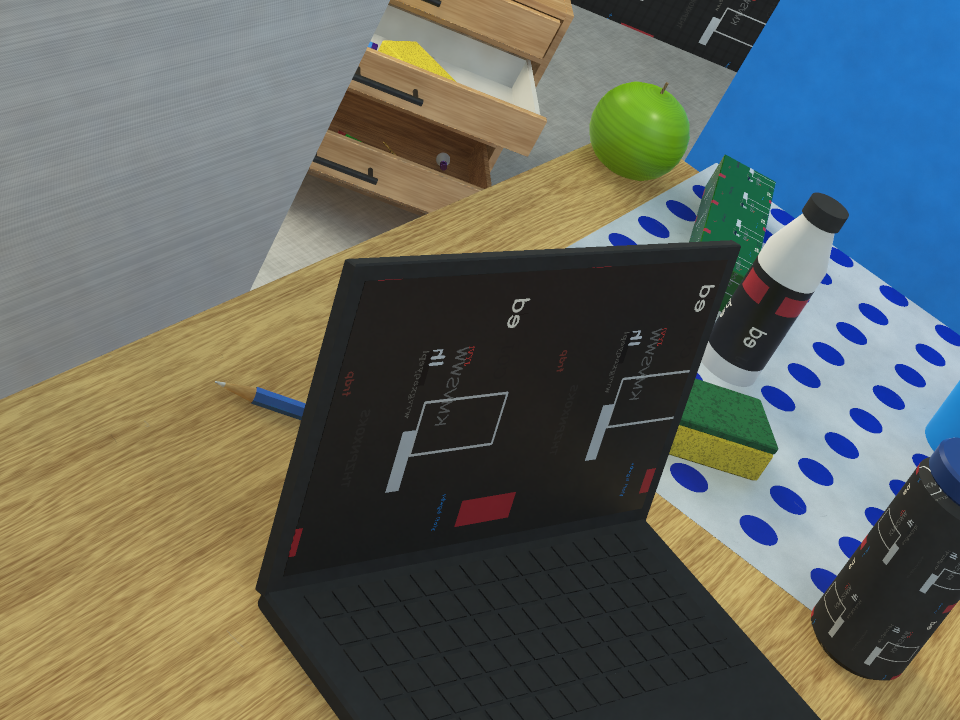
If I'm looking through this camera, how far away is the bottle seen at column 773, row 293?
144.2 centimeters.
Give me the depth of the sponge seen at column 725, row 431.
135.8 centimeters.
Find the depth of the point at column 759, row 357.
147.2 centimeters.
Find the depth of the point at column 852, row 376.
158.0 centimeters.
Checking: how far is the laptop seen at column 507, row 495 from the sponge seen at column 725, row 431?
25.1 centimeters.
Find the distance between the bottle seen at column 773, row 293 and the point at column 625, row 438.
27.6 centimeters.
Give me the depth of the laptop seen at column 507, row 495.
115.7 centimeters.
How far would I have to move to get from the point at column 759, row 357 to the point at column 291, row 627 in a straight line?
54.0 centimeters.
